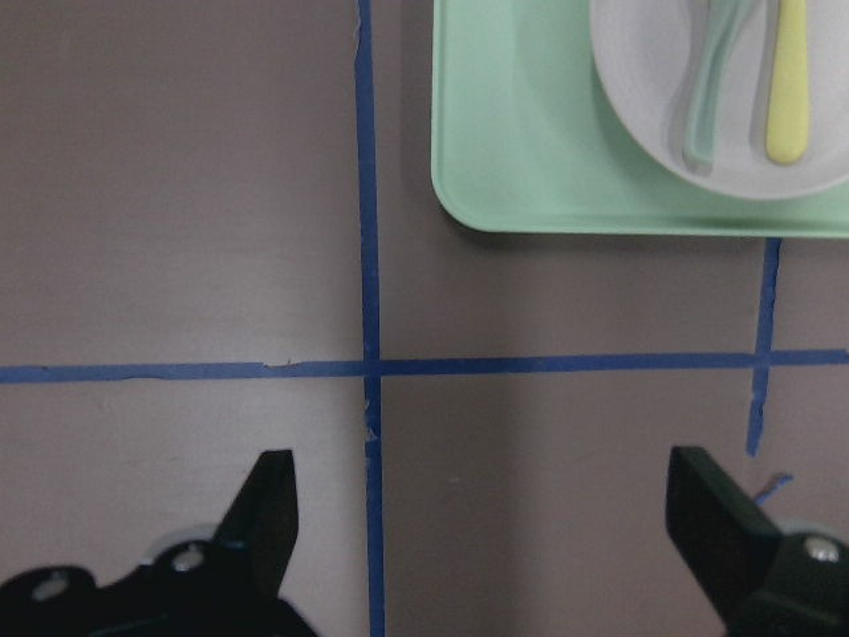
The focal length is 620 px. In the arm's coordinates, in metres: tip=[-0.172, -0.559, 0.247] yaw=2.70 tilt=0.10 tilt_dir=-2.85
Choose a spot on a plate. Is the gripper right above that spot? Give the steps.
Plate: pixel (638, 65)
Going straight down, the gripper lands at: (437, 332)
Error right in the picture ≈ 0.112 m
Error up in the picture ≈ 0.148 m
Picture right, in the arm's axes = (cos(yaw), sin(yaw)) = (cos(2.70), sin(2.70)) = (-0.904, 0.427)
Picture up, in the arm's axes = (-sin(yaw), cos(yaw)) = (-0.427, -0.904)
Move = error right × picture right + error up × picture up = 0.112 × (-0.904, 0.427) + 0.148 × (-0.427, -0.904) = (-0.164, -0.086) m
New position = tip + move = (-0.172, -0.559) + (-0.164, -0.086) = (-0.336, -0.645) m
Distance to move = √((-0.164)² + (-0.086)²) = 0.185 m
Lined up (within 0.02 m)? 0.185 ≥ 0.02, so no
